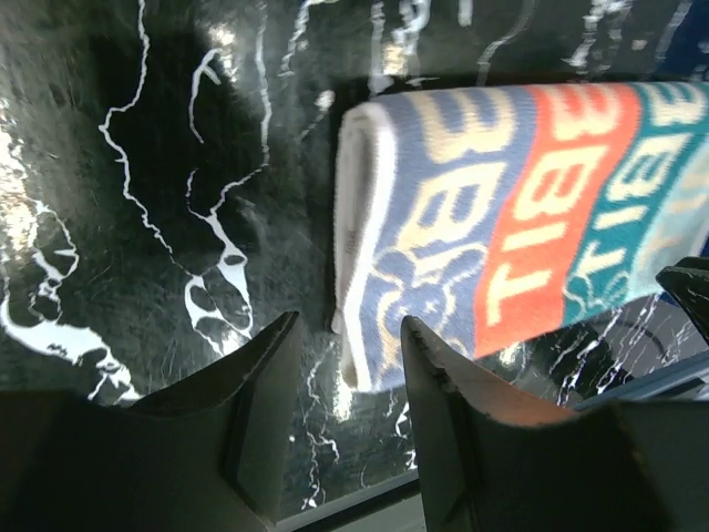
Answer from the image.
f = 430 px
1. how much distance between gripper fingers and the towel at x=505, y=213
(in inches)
about 3.3 inches
